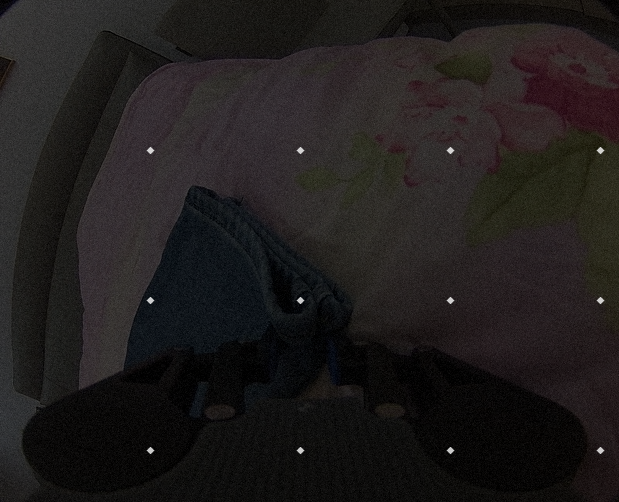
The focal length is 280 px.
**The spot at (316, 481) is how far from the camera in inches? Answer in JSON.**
{"estimate_in": 1.5}

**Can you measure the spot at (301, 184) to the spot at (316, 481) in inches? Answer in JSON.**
{"estimate_in": 6.1}

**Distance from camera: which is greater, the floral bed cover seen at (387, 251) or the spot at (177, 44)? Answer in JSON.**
{"estimate": "spot at (177, 44)"}

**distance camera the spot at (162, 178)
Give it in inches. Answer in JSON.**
{"estimate_in": 14.8}

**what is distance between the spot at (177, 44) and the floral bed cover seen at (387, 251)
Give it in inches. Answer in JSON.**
{"estimate_in": 36.0}

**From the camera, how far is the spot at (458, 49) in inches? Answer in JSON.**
{"estimate_in": 4.6}

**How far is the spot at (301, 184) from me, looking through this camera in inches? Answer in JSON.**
{"estimate_in": 6.7}

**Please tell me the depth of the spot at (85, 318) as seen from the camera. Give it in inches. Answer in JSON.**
{"estimate_in": 29.6}

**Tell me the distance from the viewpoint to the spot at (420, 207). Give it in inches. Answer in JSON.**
{"estimate_in": 4.1}

